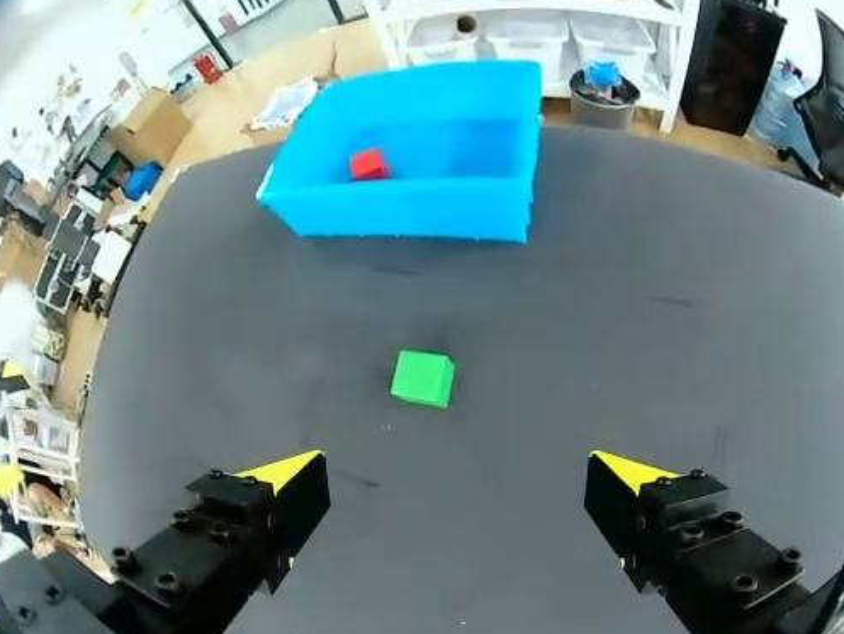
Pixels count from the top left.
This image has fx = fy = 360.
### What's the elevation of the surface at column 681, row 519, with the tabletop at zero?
5.9 in.

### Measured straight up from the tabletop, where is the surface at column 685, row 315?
0.0 in.

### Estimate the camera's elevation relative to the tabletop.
9.1 in.

